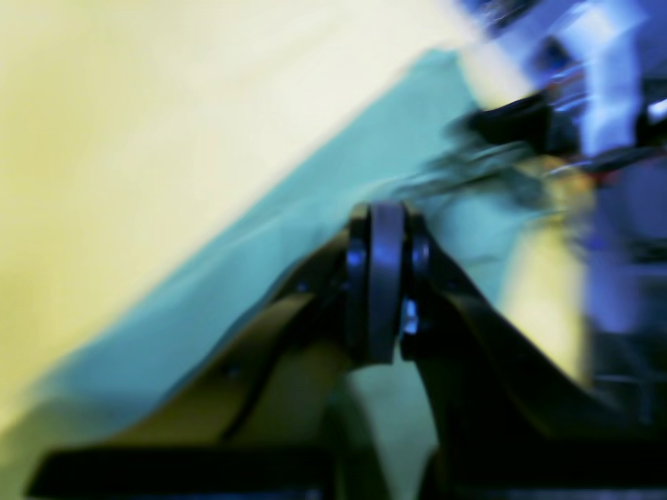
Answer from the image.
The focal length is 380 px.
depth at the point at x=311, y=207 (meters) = 0.19
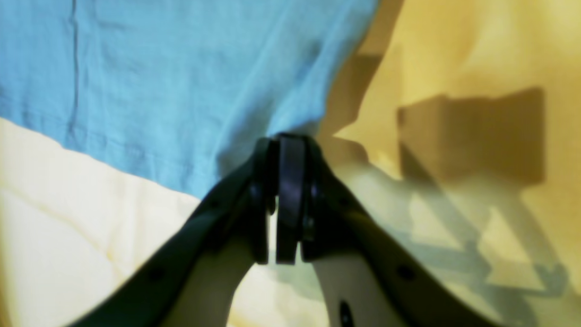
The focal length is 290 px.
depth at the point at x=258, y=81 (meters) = 0.13
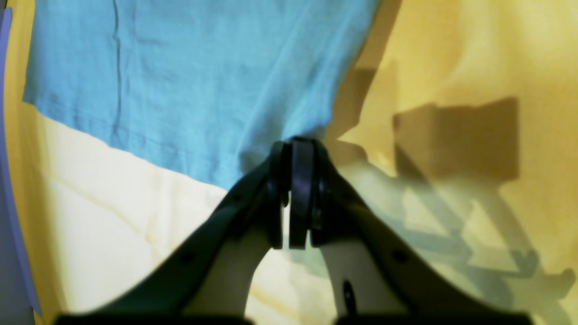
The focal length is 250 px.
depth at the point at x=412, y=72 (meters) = 0.11
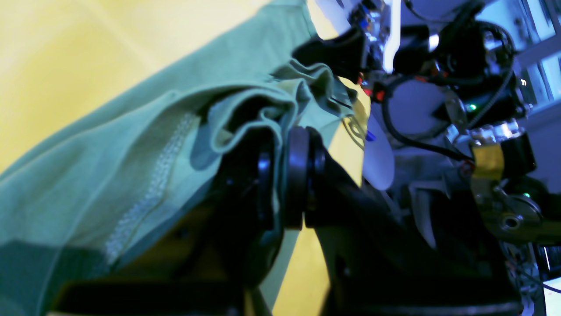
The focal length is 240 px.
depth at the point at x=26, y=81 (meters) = 0.10
